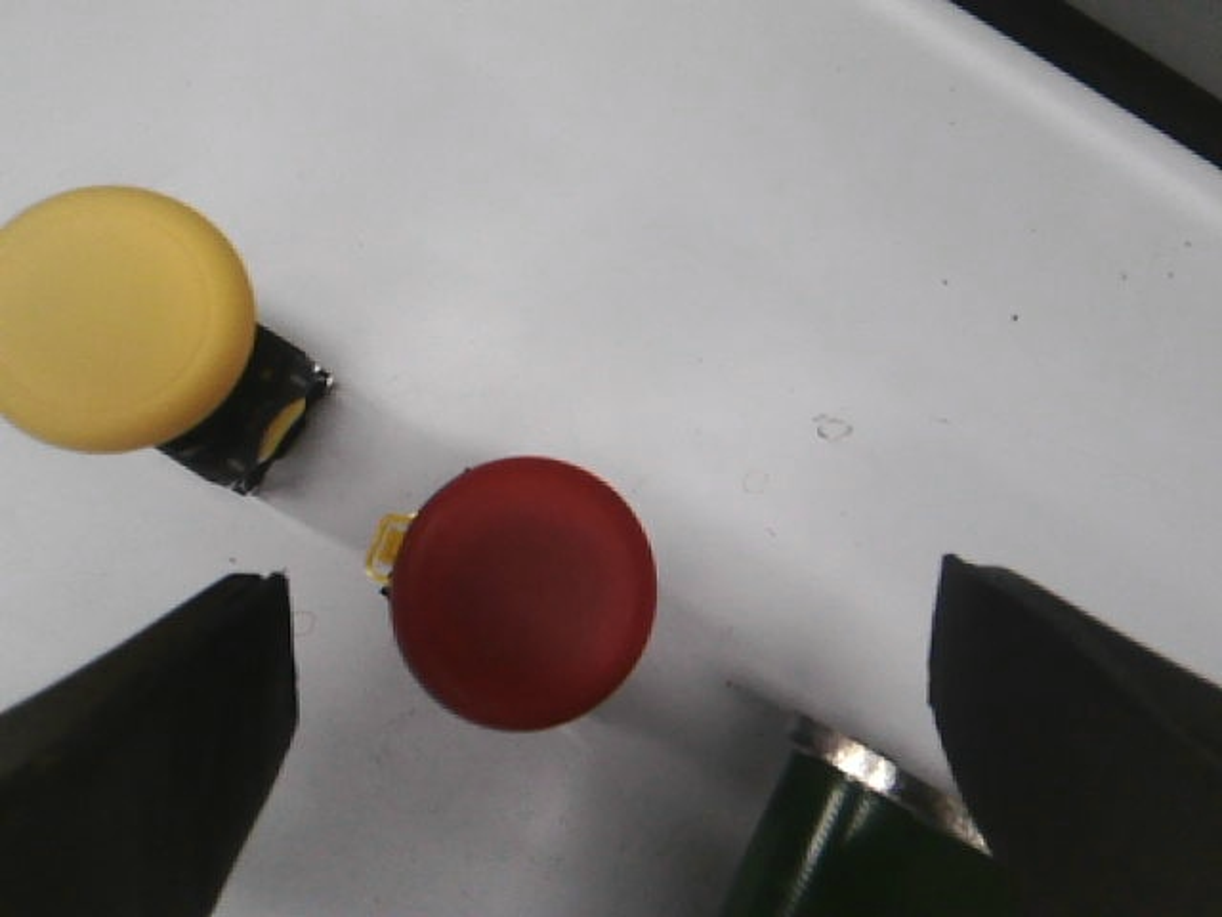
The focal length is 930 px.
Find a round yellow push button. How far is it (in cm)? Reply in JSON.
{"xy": [121, 318], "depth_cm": 13.2}
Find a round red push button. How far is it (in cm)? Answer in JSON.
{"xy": [526, 589], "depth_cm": 13.4}
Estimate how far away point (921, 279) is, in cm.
23.6
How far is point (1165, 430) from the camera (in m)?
0.240
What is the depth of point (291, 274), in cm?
21.1
